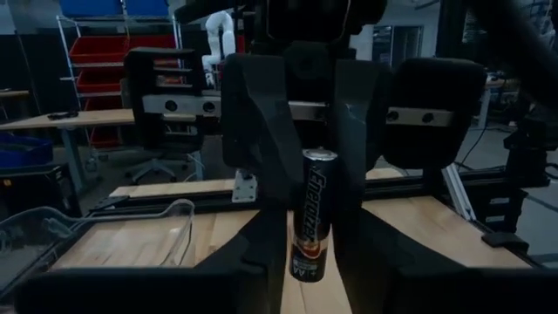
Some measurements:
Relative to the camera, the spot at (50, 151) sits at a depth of 10 ft.
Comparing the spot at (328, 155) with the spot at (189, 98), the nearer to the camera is the spot at (328, 155).
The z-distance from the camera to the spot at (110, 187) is 10 ft.
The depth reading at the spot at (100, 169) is 11 ft.
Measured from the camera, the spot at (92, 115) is 10 ft away.
